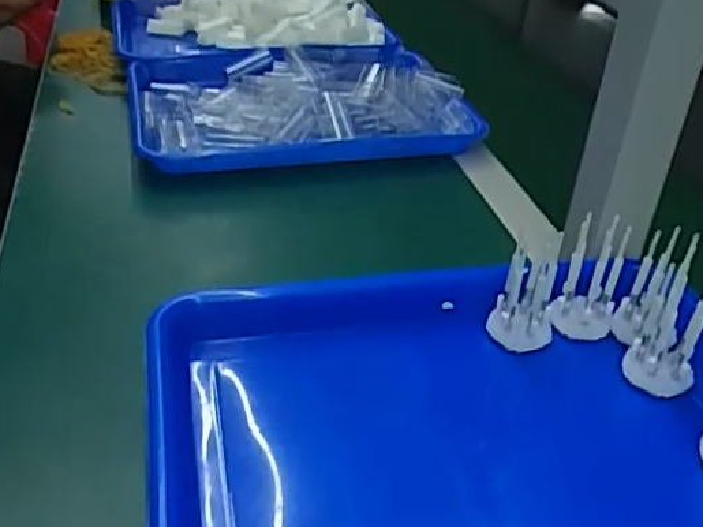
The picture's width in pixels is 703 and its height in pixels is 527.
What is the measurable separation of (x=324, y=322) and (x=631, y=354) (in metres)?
0.184

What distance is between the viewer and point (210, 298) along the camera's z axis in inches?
17.94

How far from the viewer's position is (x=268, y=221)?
26.31 inches

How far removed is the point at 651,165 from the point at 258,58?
0.505m

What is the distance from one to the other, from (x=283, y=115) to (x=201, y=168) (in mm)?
112

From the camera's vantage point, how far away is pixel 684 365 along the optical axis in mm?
429

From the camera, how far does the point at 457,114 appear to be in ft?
2.637

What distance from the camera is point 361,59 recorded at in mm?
881

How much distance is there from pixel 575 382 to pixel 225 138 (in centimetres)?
40.7

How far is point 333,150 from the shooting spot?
29.02 inches

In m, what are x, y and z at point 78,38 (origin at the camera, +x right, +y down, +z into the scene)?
(-0.336, -0.276, 0.957)

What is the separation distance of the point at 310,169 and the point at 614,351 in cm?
34.8

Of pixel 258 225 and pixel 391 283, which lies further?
pixel 258 225

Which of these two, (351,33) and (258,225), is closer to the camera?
(258,225)

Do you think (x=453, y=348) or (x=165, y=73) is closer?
(x=453, y=348)

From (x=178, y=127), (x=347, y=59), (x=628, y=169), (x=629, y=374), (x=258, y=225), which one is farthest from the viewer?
(x=347, y=59)

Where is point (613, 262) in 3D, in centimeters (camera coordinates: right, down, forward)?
(15.8, 0.0, 46.0)

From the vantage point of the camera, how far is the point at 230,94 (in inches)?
30.58

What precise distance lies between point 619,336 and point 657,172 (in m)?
0.117

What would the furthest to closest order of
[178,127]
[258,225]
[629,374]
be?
[178,127], [258,225], [629,374]

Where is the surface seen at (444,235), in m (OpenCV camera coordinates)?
(0.085, -0.025, 0.697)

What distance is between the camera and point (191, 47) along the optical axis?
0.955 m

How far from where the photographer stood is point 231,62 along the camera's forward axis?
88.1 centimetres
